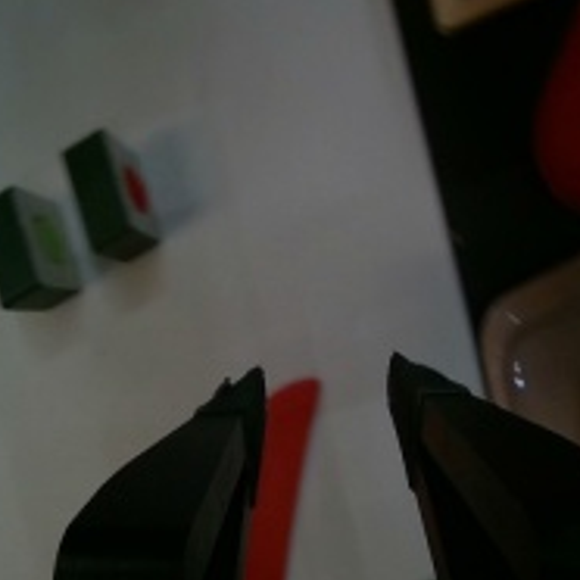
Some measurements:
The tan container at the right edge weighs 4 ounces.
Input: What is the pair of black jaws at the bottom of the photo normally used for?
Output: They are used for gripping and picking up objects.
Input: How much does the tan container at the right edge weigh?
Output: 4 ounces
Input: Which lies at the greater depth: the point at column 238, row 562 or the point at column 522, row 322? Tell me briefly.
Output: The point at column 522, row 322, by depth.
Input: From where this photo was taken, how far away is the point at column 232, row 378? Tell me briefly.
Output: Close to 245 millimetres.
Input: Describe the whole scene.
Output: A dim, slightly blurry view looks down on a white surface, with two dark green and white blocks at the left and a long red object between black gripper fingers at the bottom. Along the right is a dark area with part of a tan, shiny container and part of a red object.
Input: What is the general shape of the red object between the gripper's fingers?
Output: Long and narrow, with a rounded tip
